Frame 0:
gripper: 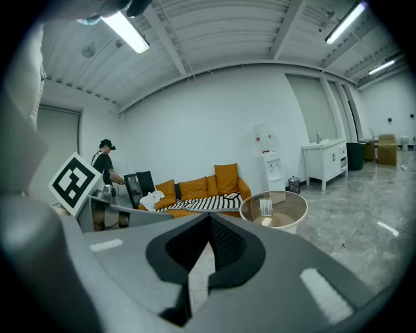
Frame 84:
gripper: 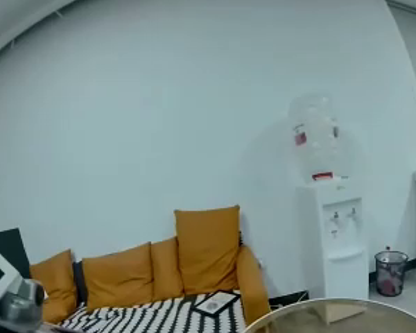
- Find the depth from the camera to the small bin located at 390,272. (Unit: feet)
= 3.0
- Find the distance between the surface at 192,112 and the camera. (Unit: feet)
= 4.4
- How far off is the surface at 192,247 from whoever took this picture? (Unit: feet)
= 3.5
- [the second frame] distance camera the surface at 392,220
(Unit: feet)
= 3.7
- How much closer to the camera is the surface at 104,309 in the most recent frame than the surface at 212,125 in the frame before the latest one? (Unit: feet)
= 2.5
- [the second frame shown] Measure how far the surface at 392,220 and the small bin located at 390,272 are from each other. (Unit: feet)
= 1.3
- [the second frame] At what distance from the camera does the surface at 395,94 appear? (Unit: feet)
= 4.1
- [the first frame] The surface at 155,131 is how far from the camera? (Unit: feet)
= 6.0
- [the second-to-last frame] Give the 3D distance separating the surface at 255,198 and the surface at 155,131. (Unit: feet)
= 6.9
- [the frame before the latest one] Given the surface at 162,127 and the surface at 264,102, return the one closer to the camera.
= surface at 264,102
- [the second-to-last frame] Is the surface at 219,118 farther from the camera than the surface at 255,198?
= Yes.
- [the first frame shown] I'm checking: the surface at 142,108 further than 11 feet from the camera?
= No.
